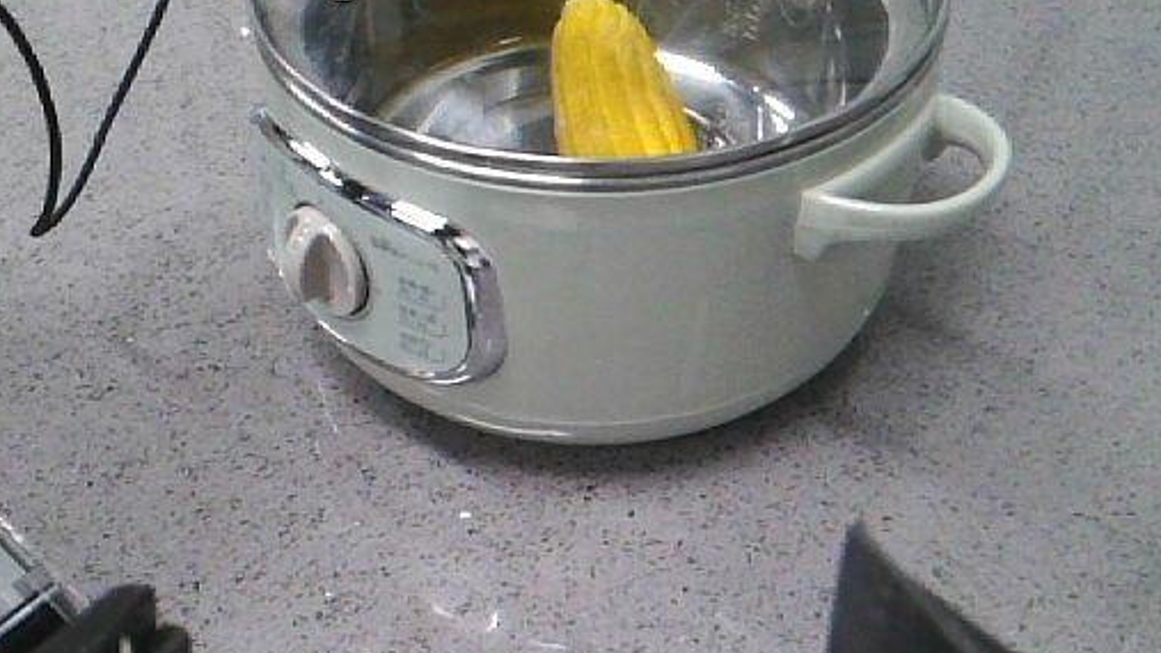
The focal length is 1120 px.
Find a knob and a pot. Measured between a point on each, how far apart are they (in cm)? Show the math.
Knob: pixel (319, 260), depth ~ 36.9 cm
Pot: pixel (539, 294), depth ~ 34.3 cm
Offset across the image ~ 7.2 cm
Depth offset = 36.9 - 34.3 = 2.6 cm
Distance = sqrt(offset across the image**2 + depth offset**2) = sqrt(7.2**2 + 2.6**2) = 7.7 cm
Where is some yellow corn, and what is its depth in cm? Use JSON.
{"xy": [614, 101], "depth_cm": 41.4}
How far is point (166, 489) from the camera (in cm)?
41.7
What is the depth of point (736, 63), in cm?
47.4
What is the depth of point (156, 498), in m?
0.415
